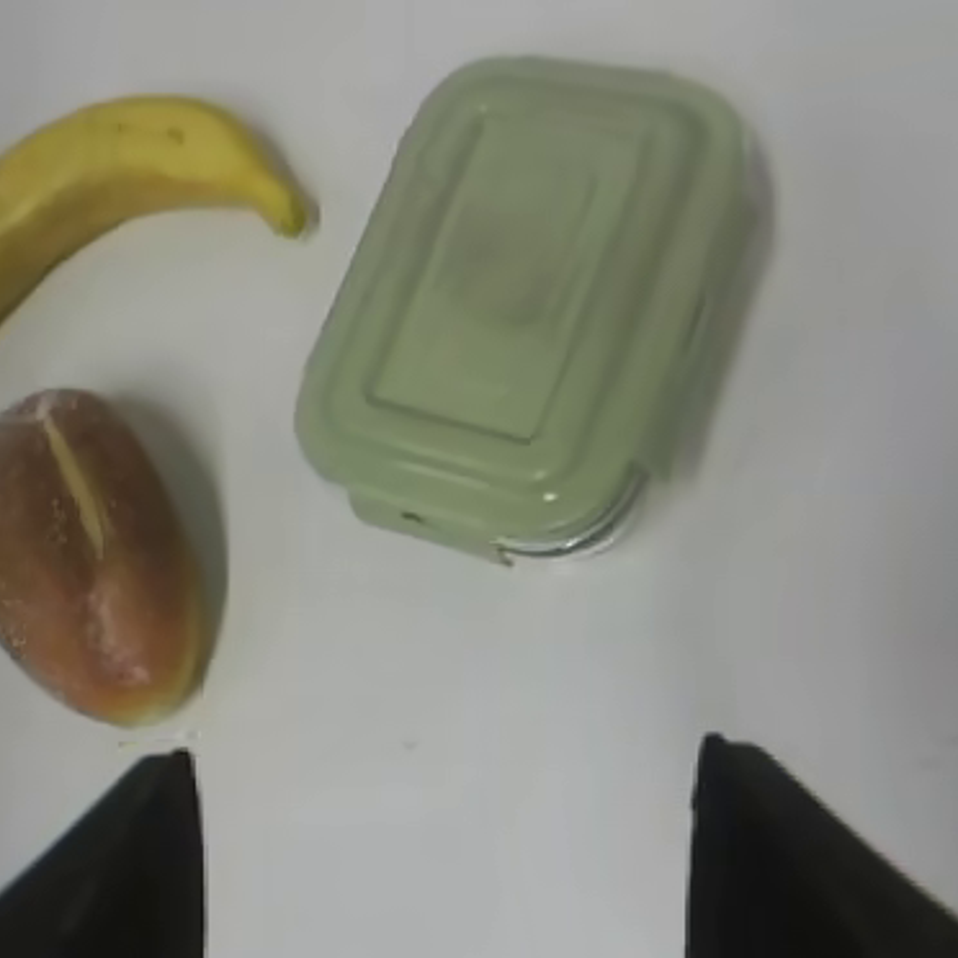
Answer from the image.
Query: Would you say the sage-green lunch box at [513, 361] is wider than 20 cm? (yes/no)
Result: no
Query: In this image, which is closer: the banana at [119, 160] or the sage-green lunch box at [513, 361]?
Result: the sage-green lunch box
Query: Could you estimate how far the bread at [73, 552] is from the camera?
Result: about 36.9 cm
